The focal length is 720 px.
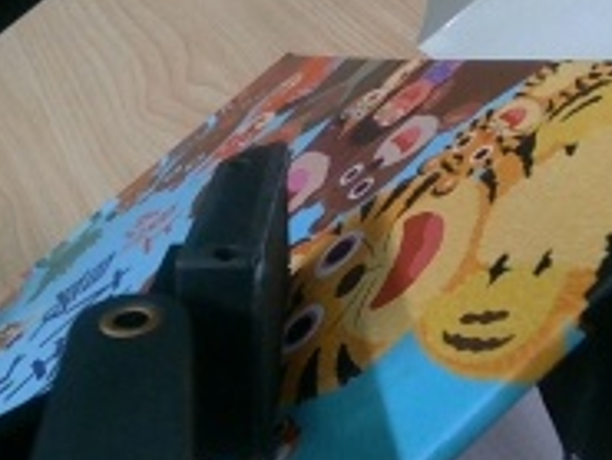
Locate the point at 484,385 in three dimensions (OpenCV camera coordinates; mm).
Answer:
(17, 14, 68)

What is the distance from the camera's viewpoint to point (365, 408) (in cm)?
7.6

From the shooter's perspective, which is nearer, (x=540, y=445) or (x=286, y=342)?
(x=286, y=342)

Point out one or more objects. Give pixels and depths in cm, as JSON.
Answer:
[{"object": "cover", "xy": [550, 160], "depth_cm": 9.2}]

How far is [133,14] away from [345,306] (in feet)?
1.21

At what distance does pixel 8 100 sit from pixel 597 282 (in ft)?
1.39

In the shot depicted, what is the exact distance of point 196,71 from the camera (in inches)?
13.99

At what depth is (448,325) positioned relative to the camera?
0.08 m

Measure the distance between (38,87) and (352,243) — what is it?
1.174ft

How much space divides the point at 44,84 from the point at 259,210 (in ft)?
1.22

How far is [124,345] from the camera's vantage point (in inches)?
2.79

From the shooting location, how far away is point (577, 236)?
0.08 metres

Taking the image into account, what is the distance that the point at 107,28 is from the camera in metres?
0.42

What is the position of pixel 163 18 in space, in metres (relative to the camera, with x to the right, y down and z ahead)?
(-0.080, -0.120, 0.401)

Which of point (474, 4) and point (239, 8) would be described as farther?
point (239, 8)

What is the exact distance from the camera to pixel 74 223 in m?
0.33

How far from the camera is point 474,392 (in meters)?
0.07

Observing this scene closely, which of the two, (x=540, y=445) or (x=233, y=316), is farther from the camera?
(x=540, y=445)
